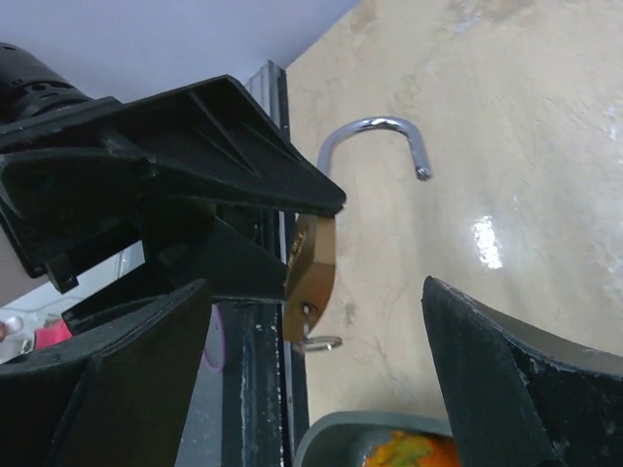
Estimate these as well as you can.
Operator: In this image, which is closer: the surface at (576, 233) or the surface at (228, 163)?
Robot: surface at (228, 163)
Operator: So how far away from us is the surface at (279, 429) in this picture (centimeters)? No need to be exact. Leave out the unit.
Robot: 42
Operator: Along the viewing direction, how far away is the surface at (608, 254) (centimeters)? No need to be exact. Leave out the unit.
Robot: 25
